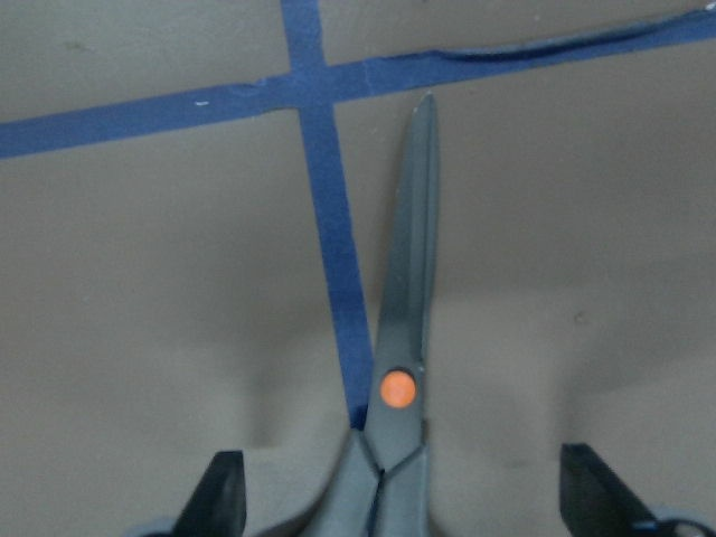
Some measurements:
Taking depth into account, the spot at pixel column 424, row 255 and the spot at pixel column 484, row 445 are 6 centimetres apart.
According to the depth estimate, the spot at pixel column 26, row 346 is 16 centimetres from the camera.
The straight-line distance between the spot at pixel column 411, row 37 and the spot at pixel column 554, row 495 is 14 centimetres.
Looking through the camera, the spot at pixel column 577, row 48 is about 14 centimetres away.
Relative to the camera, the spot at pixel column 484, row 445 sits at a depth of 15 centimetres.
